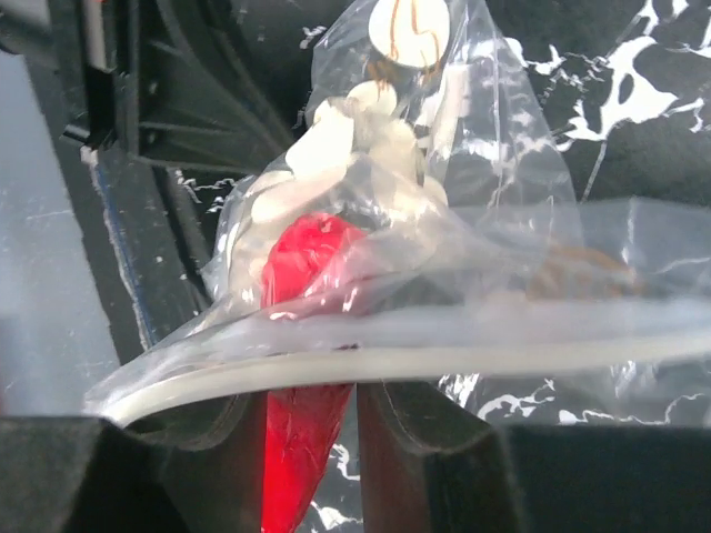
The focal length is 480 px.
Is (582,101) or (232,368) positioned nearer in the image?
(232,368)

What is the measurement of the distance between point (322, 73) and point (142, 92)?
88 mm

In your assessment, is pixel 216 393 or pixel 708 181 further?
pixel 708 181

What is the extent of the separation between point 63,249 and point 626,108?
0.444 meters

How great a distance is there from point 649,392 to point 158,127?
22.4 centimetres

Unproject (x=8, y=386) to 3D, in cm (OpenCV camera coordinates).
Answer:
(-42.9, 14.9, 56.0)

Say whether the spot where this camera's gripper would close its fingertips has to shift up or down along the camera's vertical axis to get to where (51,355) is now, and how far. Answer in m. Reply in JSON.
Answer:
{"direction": "down", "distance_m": 0.072}

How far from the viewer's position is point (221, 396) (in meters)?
0.087

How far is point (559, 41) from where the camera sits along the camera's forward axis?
0.184 meters

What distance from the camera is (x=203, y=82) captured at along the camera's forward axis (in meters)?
0.191

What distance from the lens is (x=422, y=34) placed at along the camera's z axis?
207 millimetres

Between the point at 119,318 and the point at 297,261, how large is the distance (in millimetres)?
314

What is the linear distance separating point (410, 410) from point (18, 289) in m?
0.565

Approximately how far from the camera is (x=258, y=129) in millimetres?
217

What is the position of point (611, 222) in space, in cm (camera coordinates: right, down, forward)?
(9.3, -1.6, 18.3)

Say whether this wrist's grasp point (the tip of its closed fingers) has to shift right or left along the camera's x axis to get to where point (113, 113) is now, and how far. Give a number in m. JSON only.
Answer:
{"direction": "left", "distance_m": 0.095}

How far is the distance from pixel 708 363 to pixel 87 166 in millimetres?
419

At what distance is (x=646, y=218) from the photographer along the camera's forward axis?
17.6 cm

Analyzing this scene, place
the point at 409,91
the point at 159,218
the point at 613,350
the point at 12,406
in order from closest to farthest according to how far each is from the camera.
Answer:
the point at 613,350, the point at 409,91, the point at 159,218, the point at 12,406

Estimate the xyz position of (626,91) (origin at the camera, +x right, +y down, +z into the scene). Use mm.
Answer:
(94, -61, 175)

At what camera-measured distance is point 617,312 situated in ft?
0.611

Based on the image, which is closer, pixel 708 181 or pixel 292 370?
pixel 292 370

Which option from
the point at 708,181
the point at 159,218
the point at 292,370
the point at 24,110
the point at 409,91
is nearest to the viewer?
the point at 292,370

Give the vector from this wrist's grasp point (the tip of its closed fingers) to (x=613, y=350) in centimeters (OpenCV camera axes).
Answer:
(10.9, 1.1, 3.8)

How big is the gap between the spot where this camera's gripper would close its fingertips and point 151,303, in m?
0.257

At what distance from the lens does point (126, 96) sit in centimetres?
19.3

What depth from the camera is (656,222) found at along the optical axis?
17.5 centimetres
